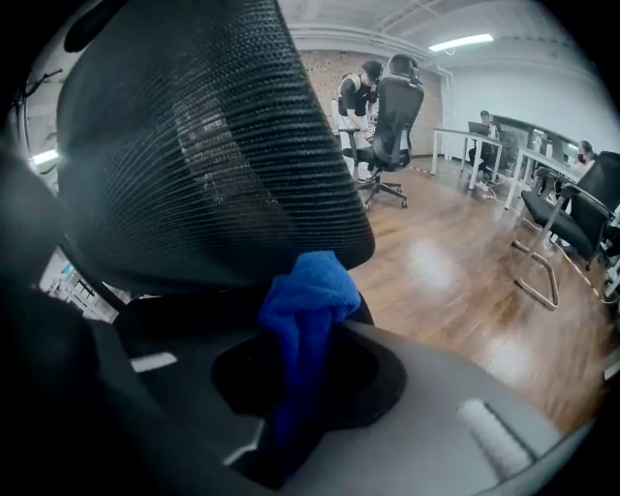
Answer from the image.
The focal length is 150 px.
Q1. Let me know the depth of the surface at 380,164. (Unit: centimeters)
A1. 99.3 centimeters

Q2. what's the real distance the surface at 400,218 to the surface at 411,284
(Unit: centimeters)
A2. 63.5 centimeters

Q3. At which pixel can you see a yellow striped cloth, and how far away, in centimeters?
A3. I don't see any yellow striped cloth in this image.

